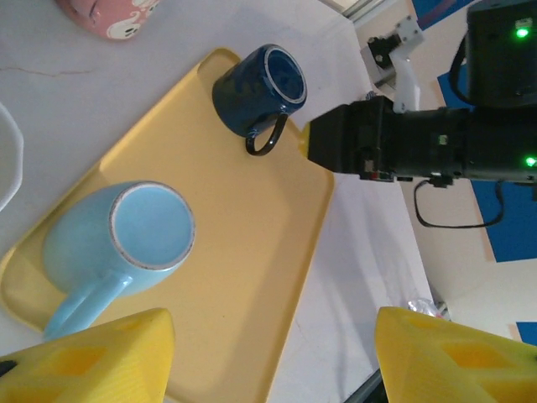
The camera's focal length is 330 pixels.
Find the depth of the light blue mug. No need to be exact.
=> 19 centimetres
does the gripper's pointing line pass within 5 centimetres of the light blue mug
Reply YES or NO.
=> NO
